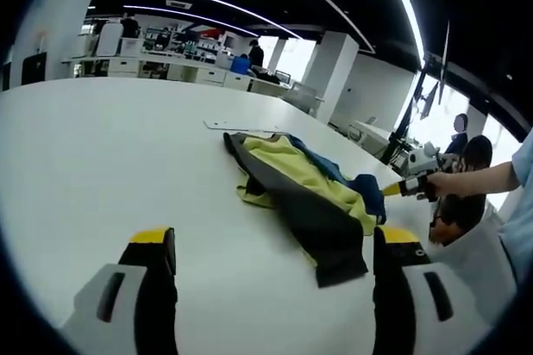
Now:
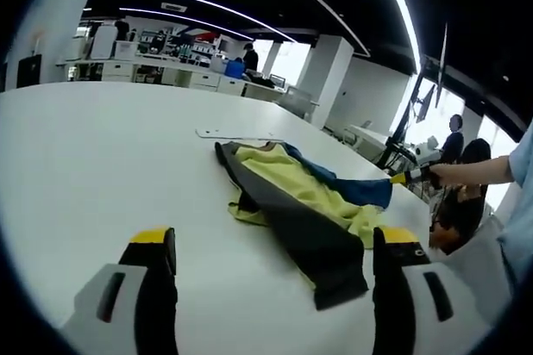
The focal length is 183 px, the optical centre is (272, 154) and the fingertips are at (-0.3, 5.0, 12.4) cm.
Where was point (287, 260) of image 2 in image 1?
[291, 239]
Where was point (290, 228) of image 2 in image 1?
[294, 210]
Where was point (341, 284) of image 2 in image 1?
[341, 264]
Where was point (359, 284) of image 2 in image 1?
[358, 266]
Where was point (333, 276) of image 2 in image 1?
[333, 255]
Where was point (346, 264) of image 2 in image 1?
[346, 248]
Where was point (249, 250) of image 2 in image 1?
[255, 230]
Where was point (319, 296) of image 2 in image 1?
[320, 274]
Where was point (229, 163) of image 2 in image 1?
[238, 151]
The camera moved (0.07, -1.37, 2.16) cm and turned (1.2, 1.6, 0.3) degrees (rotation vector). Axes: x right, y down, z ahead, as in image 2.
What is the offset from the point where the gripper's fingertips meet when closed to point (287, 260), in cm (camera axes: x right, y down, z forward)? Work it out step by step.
Same point in image 1: (291, 239)
Lens distortion: too large to triangulate
Depth by eye ~ 20.3 cm
Right of the camera ~ 2.0 cm
Down from the camera ~ 13.6 cm
From the fingertips = (right, down, depth) - fingertips = (2.0, 13.6, 20.3) - (-0.3, 5.0, 12.4) = (2.3, 8.6, 7.9) cm
Between the fingers? no
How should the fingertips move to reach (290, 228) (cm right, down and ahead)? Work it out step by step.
Same point in image 1: (294, 210)
Lens distortion: too large to triangulate
Depth by eye ~ 21.2 cm
Right of the camera ~ 2.2 cm
Down from the camera ~ 9.3 cm
From the fingertips = (right, down, depth) - fingertips = (2.2, 9.3, 21.2) - (-0.3, 5.0, 12.4) = (2.5, 4.3, 8.8) cm
Between the fingers? no
